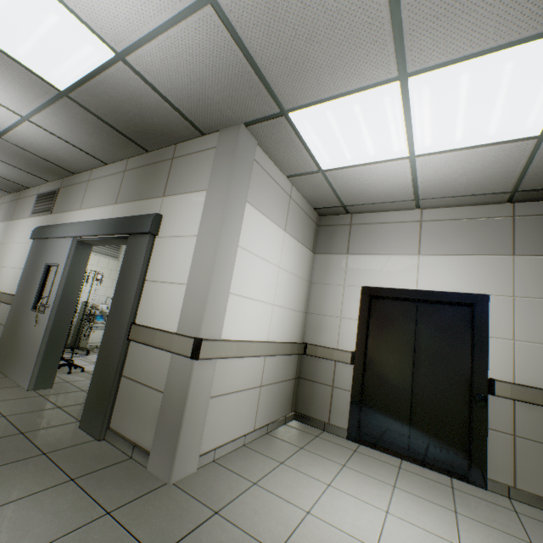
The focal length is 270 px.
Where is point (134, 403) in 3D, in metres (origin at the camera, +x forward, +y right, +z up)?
(2.62, -1.32, -1.27)

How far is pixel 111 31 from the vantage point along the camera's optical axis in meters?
2.01

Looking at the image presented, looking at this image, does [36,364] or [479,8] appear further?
[36,364]

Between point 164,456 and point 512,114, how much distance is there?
3.96 m

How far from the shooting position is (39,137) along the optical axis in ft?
11.9

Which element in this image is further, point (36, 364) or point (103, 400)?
point (36, 364)

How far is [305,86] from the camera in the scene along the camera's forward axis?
7.27ft

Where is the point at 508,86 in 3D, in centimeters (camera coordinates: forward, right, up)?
(194, 170, 133)

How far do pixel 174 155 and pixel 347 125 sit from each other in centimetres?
202

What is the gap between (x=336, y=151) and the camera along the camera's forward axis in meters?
2.95

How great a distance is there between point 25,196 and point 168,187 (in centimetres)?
470

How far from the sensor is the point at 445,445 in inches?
128

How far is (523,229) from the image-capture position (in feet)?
10.7

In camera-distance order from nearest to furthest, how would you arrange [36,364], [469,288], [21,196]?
[469,288] < [36,364] < [21,196]

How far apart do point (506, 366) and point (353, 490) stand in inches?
86.3

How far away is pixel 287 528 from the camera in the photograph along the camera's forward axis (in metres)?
1.90

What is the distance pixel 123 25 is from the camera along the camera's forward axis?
76.7 inches

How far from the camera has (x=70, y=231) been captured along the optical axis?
392 centimetres

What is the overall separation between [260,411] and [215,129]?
3285mm

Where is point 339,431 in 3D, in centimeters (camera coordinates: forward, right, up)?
(374, 94, -221)

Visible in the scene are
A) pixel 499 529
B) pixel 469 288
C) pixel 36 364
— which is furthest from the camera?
pixel 36 364

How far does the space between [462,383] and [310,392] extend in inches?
77.0
